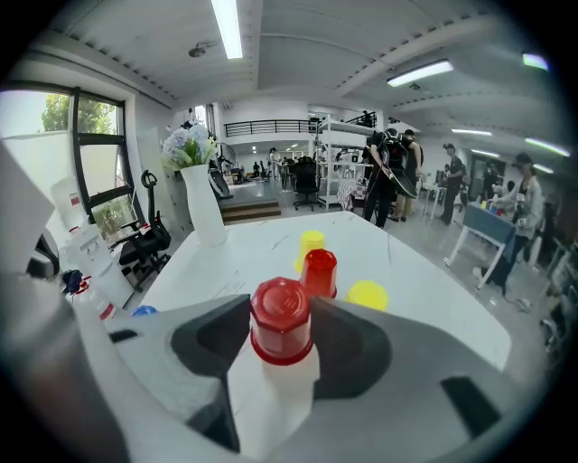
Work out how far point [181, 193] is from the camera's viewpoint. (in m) 2.090
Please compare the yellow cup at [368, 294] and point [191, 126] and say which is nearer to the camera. yellow cup at [368, 294]
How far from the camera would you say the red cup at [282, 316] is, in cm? 8.9
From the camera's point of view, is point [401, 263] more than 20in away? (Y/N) N
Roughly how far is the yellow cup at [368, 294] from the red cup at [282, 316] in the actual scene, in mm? 112
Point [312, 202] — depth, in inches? 123.3
